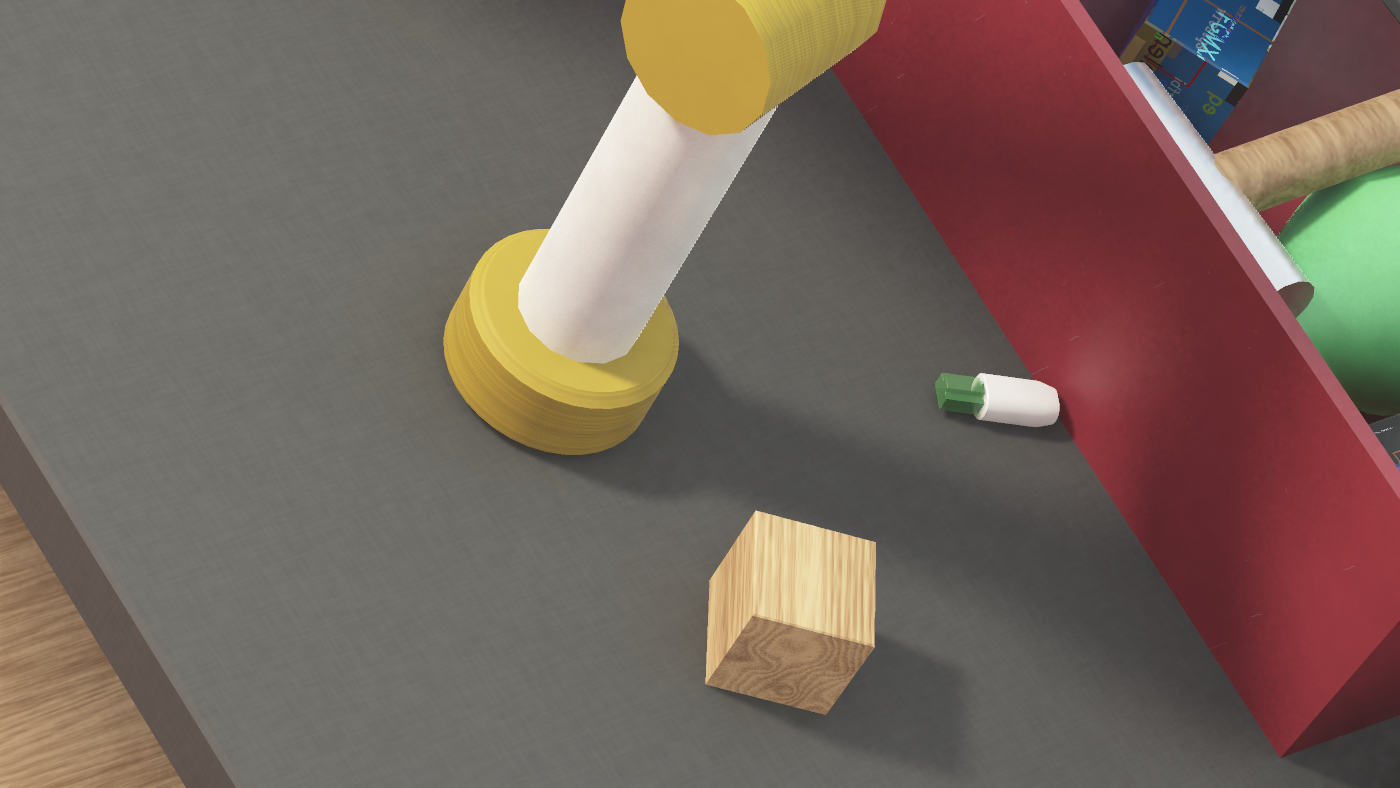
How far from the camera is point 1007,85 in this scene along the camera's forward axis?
1.69 meters

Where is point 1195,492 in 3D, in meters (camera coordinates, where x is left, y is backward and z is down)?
(-0.172, -1.654, 0.034)

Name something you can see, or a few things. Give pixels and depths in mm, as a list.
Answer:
- block (791,613): 1548 mm

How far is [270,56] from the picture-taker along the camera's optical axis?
1.67 meters

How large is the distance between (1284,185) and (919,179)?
13.5 cm

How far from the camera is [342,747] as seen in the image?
150.4 centimetres

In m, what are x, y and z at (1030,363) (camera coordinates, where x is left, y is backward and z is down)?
(-0.119, -1.711, -0.011)

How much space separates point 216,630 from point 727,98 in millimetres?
237

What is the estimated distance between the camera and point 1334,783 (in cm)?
165.1

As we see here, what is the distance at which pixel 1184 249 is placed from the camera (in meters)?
1.63

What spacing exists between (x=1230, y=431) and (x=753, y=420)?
164 millimetres

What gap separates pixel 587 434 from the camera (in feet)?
5.24

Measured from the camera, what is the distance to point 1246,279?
160.8 centimetres

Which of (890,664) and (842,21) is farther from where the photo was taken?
(890,664)

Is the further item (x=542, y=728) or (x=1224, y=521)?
(x=1224, y=521)

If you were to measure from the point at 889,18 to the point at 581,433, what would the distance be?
9.08 inches

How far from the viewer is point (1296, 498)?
1.61m
